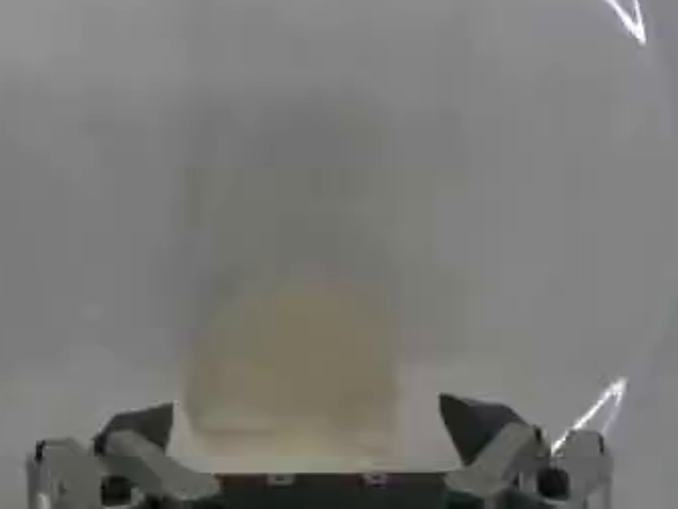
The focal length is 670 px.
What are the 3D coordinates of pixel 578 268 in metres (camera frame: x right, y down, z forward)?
(0.100, 0.006, 0.289)

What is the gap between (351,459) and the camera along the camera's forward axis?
0.26 meters

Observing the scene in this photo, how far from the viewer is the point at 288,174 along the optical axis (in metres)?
0.25

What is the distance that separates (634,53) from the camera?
281mm

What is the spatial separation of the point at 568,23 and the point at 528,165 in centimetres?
5.8

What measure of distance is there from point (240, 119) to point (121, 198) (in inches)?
2.03

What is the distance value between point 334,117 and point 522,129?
0.08 metres

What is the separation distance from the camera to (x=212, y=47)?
0.776 feet

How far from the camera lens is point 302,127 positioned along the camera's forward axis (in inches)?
9.90

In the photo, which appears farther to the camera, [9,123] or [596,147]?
[596,147]

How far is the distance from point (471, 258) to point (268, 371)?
0.10 metres

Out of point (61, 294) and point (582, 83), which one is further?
point (582, 83)

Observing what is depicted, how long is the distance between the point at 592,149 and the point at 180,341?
0.604 feet

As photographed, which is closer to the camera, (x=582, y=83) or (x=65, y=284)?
(x=65, y=284)

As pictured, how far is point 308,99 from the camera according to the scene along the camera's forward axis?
0.824 feet

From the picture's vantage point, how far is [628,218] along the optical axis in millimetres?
288

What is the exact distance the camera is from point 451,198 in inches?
10.78

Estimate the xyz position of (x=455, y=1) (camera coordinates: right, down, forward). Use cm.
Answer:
(4.5, -9.9, 26.6)

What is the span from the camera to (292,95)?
0.816 feet

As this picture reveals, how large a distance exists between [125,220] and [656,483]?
26.8 cm

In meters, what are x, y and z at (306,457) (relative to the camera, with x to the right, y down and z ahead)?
(-0.013, 0.077, 0.251)
